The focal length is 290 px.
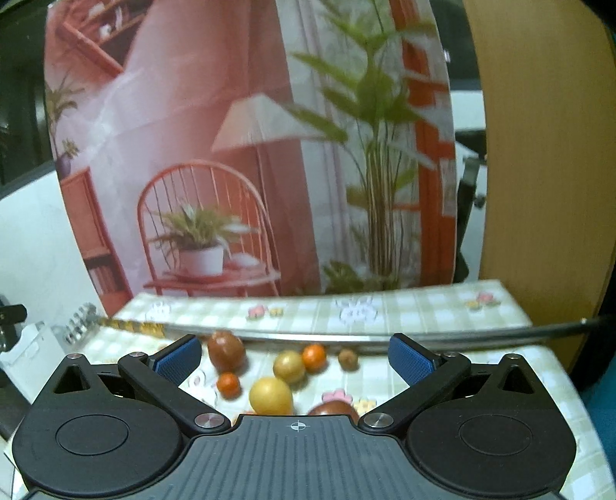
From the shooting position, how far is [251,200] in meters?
0.70

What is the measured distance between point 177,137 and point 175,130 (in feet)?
0.06

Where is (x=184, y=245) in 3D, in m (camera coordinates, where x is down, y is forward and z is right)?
(-0.068, 0.780, -0.318)

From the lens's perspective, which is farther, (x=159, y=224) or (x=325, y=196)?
(x=159, y=224)

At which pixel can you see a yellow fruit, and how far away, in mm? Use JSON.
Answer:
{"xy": [270, 396], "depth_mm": 320}

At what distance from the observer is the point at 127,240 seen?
0.79m

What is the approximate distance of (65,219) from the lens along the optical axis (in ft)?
3.38

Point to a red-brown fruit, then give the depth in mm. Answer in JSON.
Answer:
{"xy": [226, 350], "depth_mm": 412}

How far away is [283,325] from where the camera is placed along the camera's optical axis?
521 mm

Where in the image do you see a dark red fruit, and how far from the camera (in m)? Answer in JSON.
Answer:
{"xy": [332, 407], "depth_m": 0.278}

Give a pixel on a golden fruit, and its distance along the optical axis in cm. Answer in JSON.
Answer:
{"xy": [289, 365], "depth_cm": 37.7}

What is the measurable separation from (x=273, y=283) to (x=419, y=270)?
406mm

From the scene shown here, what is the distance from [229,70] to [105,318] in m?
0.67

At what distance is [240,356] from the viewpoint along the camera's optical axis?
0.42 meters

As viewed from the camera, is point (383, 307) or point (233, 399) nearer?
point (233, 399)

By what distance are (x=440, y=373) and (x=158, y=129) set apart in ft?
2.61

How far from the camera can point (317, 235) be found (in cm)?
73.1

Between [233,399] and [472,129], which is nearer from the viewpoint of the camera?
[233,399]

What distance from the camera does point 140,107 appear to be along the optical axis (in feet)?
1.97

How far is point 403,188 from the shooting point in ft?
2.11

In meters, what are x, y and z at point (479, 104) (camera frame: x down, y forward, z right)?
(-0.675, 0.854, 0.751)

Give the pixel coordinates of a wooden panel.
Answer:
(539,153)
